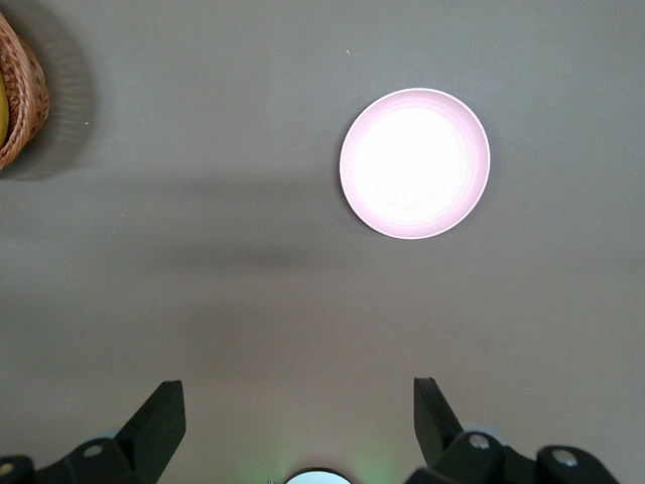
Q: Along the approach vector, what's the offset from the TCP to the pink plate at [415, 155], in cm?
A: Around 37.7 centimetres.
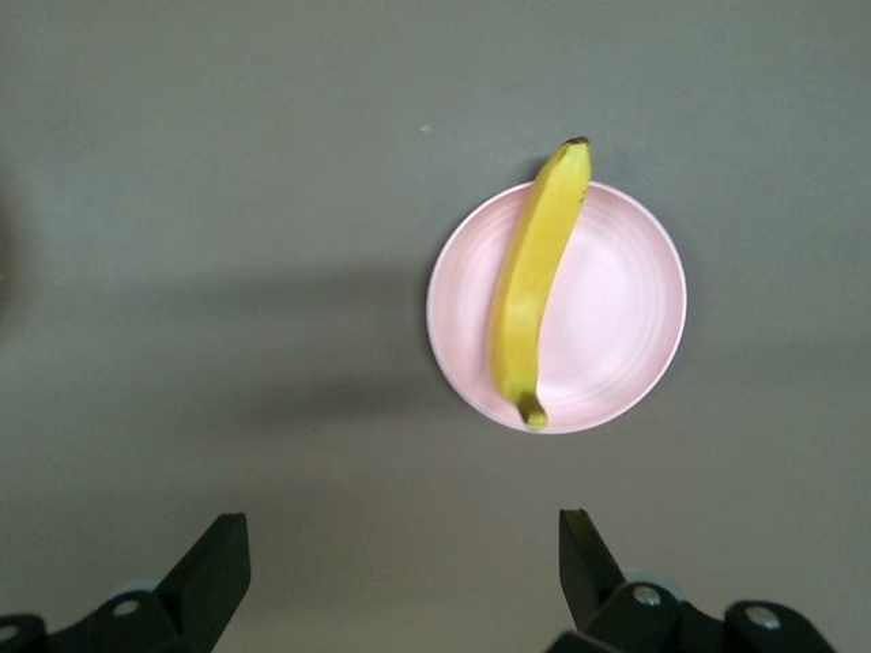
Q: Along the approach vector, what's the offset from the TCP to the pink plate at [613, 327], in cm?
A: Around 25.8 centimetres.
